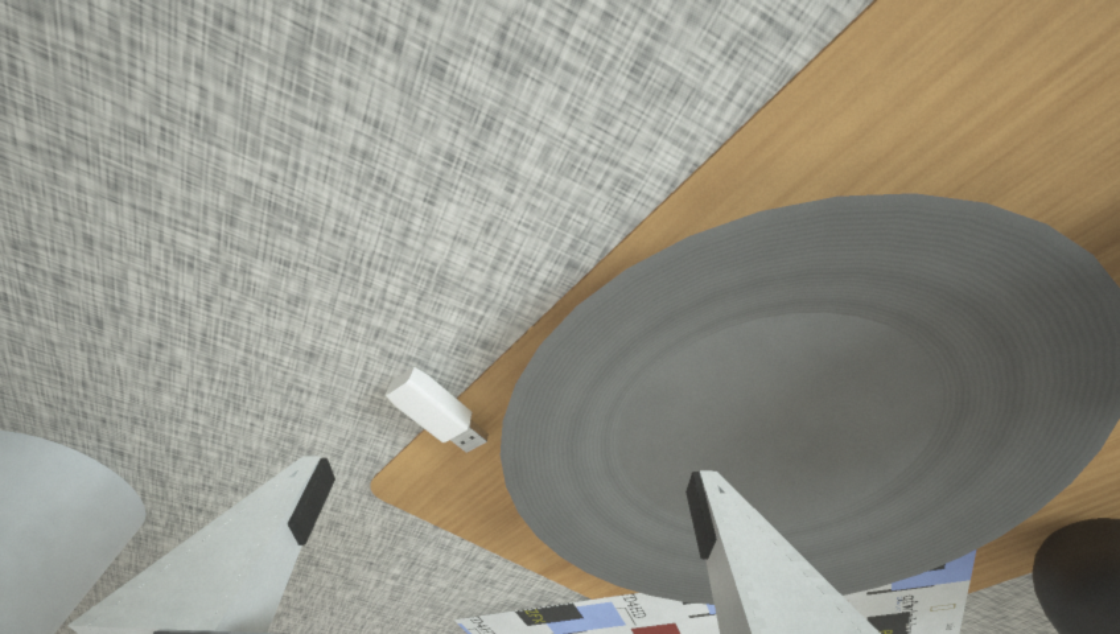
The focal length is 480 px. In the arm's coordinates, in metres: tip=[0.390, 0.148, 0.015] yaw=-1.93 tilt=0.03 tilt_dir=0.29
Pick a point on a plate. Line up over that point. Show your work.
Plate: at (820, 391)
Going straight down, the gripper lands at: (525, 372)
Gap right in the image ≈ 0.111 m
Gap up in the image ≈ -0.016 m
Image right, in the arm's axes = (cos(yaw), sin(yaw)) = (cos(-1.93), sin(-1.93)) = (-0.352, -0.936)
Image up, in the arm's axes = (-sin(yaw), cos(yaw)) = (0.936, -0.352)
Move = gap right · image right + gap up · image up = 0.111 · (-0.352, -0.936) + (-0.016) · (0.936, -0.352) = (-0.054, -0.098) m
Target = tip + move = (0.390, 0.148) + (-0.054, -0.098) = (0.336, 0.050) m
Length of the move = √((-0.054)² + (-0.098)²) = 0.112 m
Lined up before moving (within 0.02 m)? 0.112 ≥ 0.02, so no
